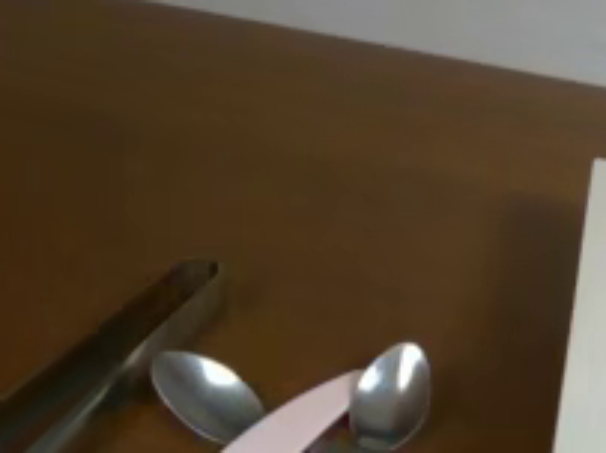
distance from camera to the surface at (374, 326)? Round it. approximately 39 cm
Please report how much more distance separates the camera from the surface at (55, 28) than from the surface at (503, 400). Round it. approximately 28 cm
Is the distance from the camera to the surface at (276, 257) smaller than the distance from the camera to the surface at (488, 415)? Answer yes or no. no
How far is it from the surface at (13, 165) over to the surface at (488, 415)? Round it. approximately 27 cm
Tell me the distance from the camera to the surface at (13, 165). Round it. approximately 49 cm
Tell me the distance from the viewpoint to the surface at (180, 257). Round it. approximately 43 cm
